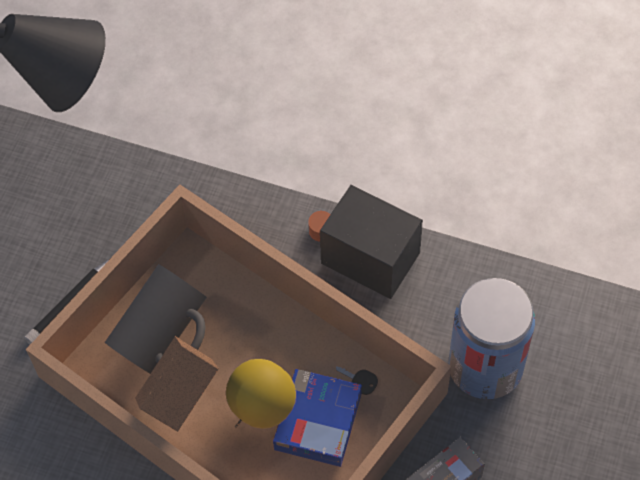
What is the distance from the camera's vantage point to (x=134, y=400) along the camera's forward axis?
1.663 m

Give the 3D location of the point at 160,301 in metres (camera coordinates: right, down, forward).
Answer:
(-0.173, 0.067, 1.617)

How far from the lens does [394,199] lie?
101.35 inches

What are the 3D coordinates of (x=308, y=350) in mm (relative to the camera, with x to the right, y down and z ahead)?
(-13, 125, 1689)

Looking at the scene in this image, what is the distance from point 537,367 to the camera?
5.500ft

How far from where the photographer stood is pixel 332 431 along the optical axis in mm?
1612

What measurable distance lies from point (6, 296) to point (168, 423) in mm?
305

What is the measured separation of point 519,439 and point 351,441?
0.184m

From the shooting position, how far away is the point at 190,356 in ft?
5.071

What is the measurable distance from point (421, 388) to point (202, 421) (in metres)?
0.250

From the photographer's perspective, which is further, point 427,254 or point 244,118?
point 244,118

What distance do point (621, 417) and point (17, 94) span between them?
4.741 feet

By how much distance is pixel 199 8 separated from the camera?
2.781 metres

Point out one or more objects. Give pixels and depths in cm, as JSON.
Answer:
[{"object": "box", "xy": [176, 384], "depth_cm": 154.5}]

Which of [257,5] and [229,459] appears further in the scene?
[257,5]

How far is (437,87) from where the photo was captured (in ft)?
8.809

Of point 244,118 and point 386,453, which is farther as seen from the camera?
point 244,118

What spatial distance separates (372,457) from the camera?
1550mm
